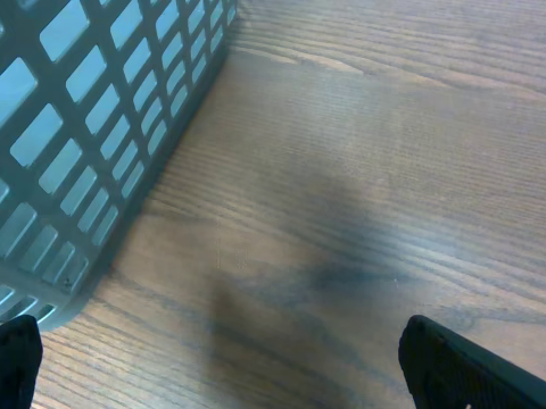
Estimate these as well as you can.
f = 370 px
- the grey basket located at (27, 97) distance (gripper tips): 10.9 cm
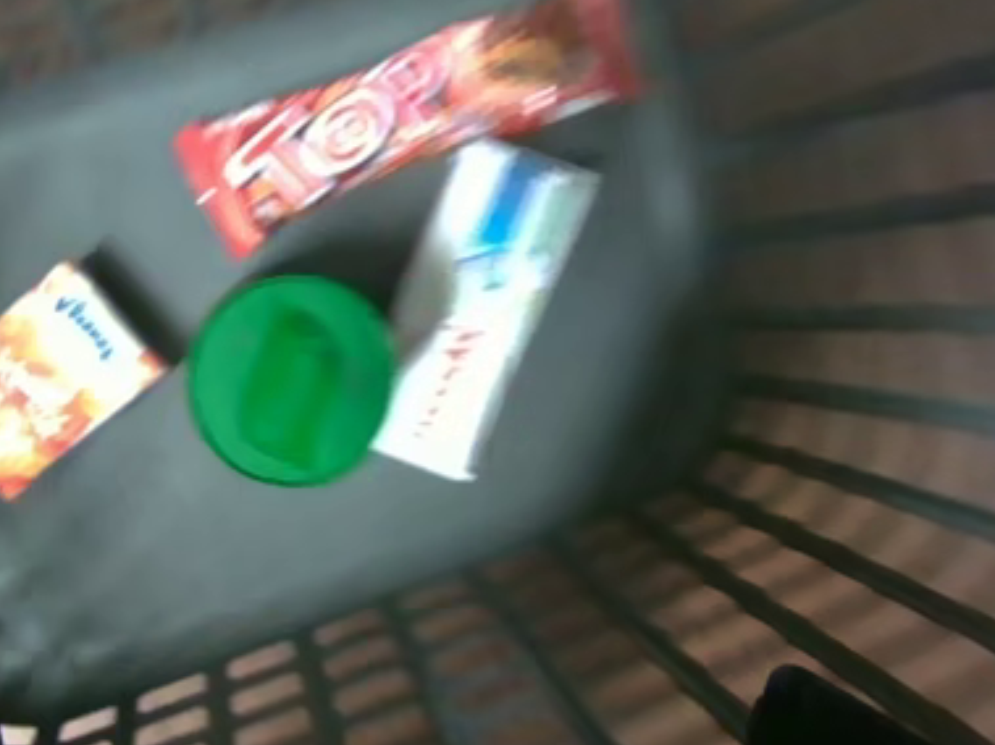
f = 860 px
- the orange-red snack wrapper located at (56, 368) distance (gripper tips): 23.4 cm
